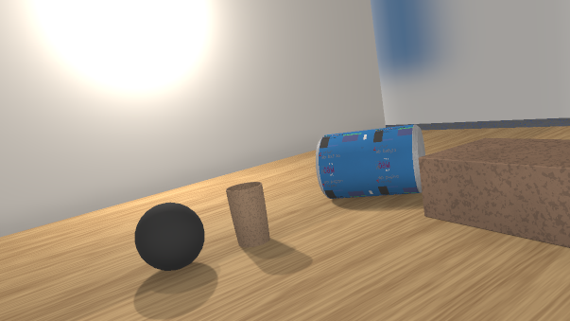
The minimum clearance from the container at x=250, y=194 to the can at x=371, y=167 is 0.092 metres.
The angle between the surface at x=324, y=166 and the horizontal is 77°.
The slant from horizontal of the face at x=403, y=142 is 50°.
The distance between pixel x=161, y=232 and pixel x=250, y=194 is 0.084 metres.
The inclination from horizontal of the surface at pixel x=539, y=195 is 90°.
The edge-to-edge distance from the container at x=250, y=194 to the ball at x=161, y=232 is 0.029 metres.
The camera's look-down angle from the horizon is 9°.
